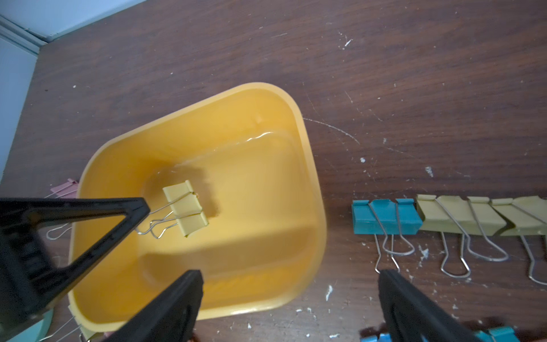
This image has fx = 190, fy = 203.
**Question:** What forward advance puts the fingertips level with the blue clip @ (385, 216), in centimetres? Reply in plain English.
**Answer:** Only counting the approach direction, the blue clip @ (385, 216) is forward of the fingertip plane by 7.2 centimetres.

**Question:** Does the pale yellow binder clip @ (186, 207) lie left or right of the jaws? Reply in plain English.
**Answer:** To grasp the pale yellow binder clip @ (186, 207), the jaws have to slide left.

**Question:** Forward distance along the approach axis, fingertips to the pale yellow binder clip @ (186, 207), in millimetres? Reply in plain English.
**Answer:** Along the tool axis, the pale yellow binder clip @ (186, 207) sits beyond the tool tip by 115 millimetres.

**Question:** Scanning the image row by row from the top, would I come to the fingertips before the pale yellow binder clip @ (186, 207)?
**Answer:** No.

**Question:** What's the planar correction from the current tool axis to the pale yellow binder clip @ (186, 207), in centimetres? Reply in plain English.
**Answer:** To line the gripper up with the pale yellow binder clip @ (186, 207) in its own frame, it should move 10.9 centimetres left and 4.3 centimetres down.

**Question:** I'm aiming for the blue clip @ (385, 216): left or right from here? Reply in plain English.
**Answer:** The lateral correction needed for the blue clip @ (385, 216) is to the right.

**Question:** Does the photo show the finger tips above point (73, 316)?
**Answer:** Yes.

